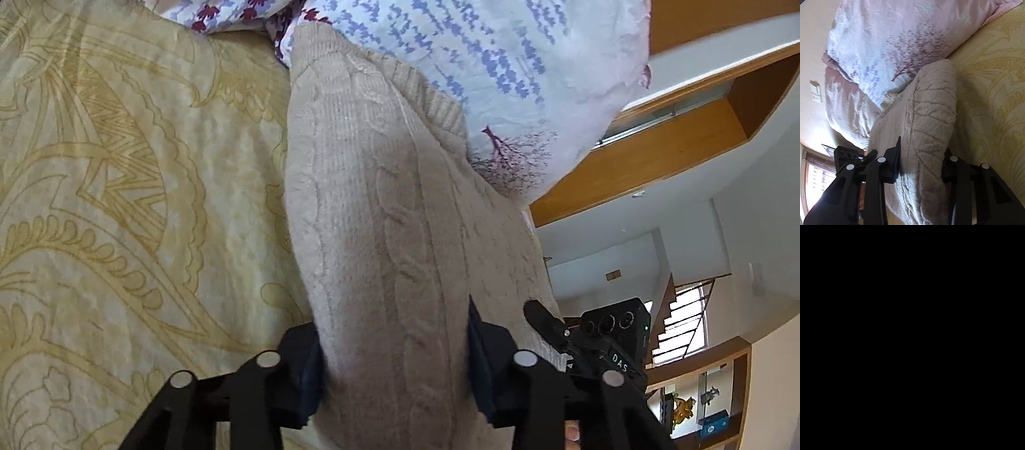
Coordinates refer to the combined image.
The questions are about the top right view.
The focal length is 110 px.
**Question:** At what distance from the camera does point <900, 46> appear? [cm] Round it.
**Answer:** 15cm.

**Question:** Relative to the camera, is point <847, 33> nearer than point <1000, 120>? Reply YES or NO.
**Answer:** NO.

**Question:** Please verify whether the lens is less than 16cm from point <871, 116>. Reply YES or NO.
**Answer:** NO.

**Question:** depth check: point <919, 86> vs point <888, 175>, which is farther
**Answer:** Point <919, 86>.

